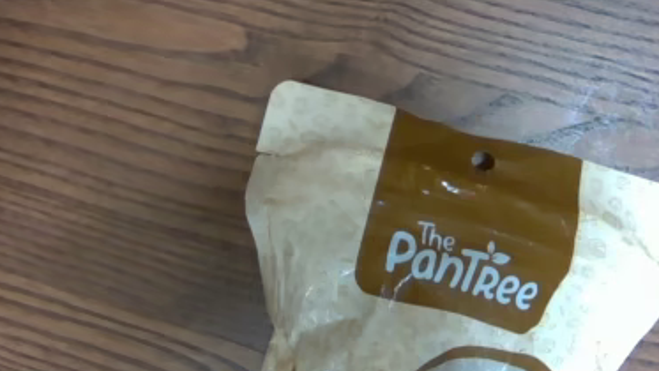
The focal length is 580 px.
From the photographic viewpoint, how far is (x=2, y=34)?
0.768 ft

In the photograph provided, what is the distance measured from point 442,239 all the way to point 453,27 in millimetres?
79

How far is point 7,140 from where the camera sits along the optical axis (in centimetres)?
23.8

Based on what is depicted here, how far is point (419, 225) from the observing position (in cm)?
18.2

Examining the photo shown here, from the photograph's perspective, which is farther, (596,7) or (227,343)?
(227,343)

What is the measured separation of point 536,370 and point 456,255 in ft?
0.177

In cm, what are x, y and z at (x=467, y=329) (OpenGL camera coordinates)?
(4.5, -4.7, -18.6)

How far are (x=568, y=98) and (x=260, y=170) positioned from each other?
0.366ft

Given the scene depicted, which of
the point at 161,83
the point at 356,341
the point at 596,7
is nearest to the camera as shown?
the point at 356,341

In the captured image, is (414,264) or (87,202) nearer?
(414,264)

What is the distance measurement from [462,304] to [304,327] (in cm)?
5.1

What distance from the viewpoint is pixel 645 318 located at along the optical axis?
200mm

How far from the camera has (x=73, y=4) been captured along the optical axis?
228mm

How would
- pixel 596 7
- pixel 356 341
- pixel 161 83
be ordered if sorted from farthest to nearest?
1. pixel 161 83
2. pixel 596 7
3. pixel 356 341

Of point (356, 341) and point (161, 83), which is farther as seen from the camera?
point (161, 83)

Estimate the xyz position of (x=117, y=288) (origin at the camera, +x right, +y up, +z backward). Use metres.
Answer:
(-0.088, -0.043, -0.236)

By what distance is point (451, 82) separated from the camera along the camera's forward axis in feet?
0.687

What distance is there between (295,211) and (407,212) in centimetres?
3.6

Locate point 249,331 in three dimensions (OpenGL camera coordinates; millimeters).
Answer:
(-32, -59, -229)

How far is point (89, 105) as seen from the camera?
23.1 centimetres

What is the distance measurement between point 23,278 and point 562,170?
0.220m

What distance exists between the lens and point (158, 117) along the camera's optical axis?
22.7cm

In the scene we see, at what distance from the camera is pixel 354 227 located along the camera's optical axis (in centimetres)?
18.3
